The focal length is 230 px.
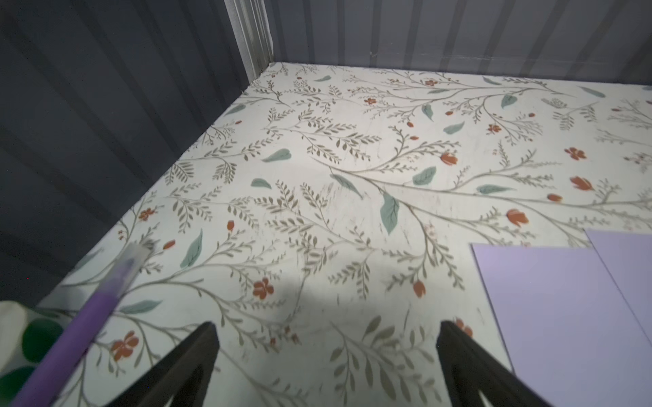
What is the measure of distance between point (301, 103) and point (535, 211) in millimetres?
282

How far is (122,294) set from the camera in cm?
17.4

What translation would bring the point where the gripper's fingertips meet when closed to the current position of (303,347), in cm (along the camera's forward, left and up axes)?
(4.9, 1.4, -3.5)

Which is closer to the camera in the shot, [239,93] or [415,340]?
[415,340]

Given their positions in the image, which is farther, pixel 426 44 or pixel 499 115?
pixel 426 44

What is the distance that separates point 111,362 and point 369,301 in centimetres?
17.3

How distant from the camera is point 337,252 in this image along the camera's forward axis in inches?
7.15

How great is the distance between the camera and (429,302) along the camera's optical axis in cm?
15.4

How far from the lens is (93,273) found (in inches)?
7.35

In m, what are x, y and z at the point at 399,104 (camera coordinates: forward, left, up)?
(0.298, -0.097, 0.119)

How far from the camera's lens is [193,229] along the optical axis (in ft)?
0.675

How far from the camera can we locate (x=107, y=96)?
0.242 metres

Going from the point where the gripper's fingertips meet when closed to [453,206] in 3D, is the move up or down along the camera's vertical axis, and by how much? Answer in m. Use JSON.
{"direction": "up", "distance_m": 0.047}

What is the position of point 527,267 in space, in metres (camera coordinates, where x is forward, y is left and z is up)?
(0.162, -0.144, -0.043)

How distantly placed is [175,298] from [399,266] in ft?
0.552

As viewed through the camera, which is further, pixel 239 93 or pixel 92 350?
pixel 239 93

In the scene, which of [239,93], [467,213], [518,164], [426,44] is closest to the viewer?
[467,213]

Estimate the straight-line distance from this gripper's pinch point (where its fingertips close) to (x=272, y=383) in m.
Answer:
0.071

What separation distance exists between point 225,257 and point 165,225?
0.075m

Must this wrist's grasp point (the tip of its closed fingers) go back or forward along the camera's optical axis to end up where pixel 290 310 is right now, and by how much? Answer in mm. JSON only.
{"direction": "forward", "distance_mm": 63}

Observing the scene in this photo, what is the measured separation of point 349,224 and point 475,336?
109 mm

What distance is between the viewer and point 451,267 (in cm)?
16.7

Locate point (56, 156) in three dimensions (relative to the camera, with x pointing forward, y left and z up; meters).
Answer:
(0.214, 0.254, 0.041)

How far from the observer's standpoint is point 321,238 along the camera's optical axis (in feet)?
0.623

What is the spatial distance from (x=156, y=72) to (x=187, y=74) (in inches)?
1.71

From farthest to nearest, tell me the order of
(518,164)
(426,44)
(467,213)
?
(426,44)
(518,164)
(467,213)

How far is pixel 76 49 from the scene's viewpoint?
0.214 meters
